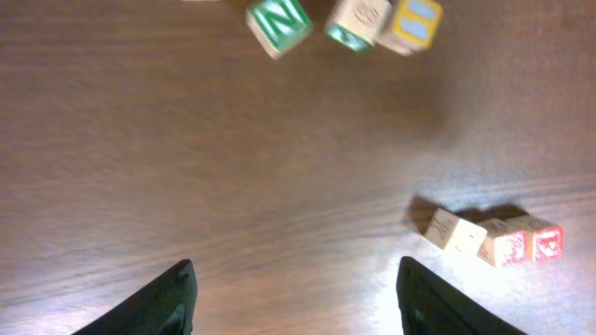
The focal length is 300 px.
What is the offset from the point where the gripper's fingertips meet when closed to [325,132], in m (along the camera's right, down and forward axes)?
(0.023, -0.062, 0.149)

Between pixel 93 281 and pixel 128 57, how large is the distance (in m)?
0.172

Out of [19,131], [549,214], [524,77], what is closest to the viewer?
[19,131]

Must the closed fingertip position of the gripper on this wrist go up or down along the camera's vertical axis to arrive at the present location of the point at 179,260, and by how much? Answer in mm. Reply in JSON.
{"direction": "down", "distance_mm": 40}

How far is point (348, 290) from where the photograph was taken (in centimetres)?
27.4

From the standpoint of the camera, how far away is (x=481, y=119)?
0.878 ft

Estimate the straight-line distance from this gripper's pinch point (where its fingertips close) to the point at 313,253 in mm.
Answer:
171

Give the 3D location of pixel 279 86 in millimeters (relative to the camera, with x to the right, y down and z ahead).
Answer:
(-14, -63, 231)

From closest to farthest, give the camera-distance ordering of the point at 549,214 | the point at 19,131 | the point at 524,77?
the point at 19,131
the point at 524,77
the point at 549,214

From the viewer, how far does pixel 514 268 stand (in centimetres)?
30.5

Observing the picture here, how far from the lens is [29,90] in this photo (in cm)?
20.2

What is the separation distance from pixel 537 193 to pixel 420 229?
0.128 metres

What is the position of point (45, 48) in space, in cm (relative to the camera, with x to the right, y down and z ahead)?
(-16.9, -8.0, 19.9)

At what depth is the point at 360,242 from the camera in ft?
0.877

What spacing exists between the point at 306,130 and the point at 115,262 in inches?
7.12

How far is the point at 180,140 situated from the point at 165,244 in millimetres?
83

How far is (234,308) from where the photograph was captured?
25.7cm

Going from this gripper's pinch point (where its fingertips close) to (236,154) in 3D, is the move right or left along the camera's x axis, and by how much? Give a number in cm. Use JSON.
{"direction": "left", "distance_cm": 4.7}

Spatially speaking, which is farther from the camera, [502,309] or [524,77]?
[502,309]

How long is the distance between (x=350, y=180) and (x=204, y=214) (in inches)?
4.80

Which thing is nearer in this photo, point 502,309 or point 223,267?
point 223,267

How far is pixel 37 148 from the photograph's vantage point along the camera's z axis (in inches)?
8.23

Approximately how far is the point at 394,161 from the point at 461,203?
8.1 cm

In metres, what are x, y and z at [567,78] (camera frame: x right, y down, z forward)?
(0.248, -0.083, 0.276)

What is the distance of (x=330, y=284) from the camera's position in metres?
0.269

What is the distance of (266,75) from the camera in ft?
0.748
